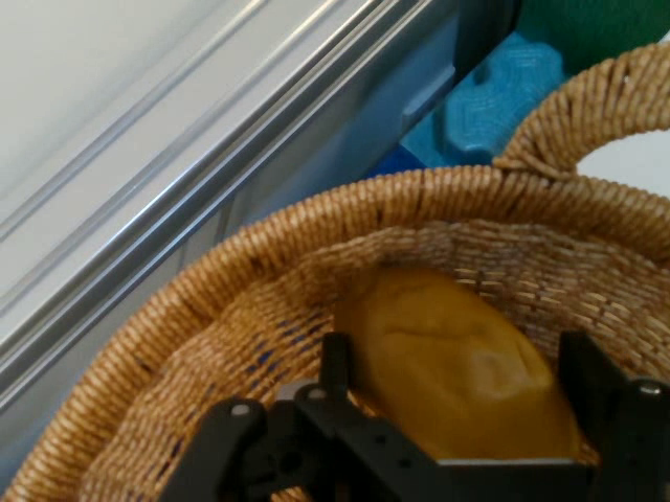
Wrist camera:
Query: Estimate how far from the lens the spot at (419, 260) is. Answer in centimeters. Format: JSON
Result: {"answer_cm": 21.6}
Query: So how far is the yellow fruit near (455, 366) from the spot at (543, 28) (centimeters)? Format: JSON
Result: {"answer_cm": 45.1}
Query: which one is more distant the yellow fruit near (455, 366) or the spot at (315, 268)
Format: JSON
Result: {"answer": "spot at (315, 268)"}
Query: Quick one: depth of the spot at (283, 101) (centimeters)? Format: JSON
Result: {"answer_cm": 33.0}
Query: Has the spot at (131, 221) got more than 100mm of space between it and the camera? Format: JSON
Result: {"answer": true}
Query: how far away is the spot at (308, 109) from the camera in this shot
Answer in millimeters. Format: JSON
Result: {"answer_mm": 353}
